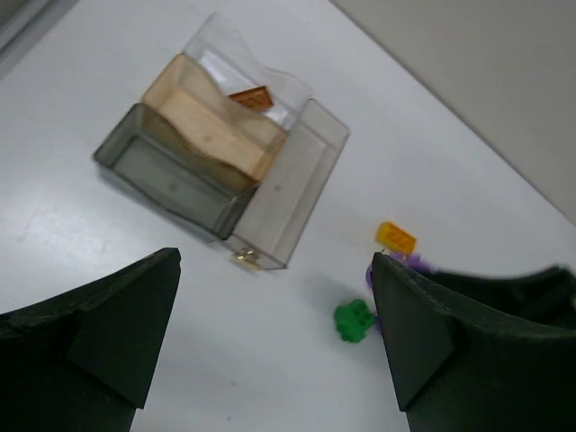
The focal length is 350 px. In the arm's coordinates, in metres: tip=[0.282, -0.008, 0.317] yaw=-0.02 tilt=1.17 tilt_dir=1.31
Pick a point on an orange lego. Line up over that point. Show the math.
Orange lego: pixel (392, 238)
Going straight down, the gripper lands at: (158, 284)
Gap right in the image ≈ 0.346 m
Gap up in the image ≈ 0.080 m
Image right, in the arm's axes = (cos(yaw), sin(yaw)) = (cos(-0.02), sin(-0.02)) = (1.000, -0.020)
Image up, in the arm's axes = (-sin(yaw), cos(yaw)) = (0.020, 1.000)
Move = gap right · image right + gap up · image up = 0.346 · (1.000, -0.020) + 0.080 · (0.020, 1.000) = (0.348, 0.073) m
Goal = tip + move = (0.282, -0.008) + (0.348, 0.073) = (0.630, 0.065) m
Distance to move = √(0.348² + 0.073²) = 0.356 m
Lined up already (within 0.02 m)? 0.356 ≥ 0.02, so no
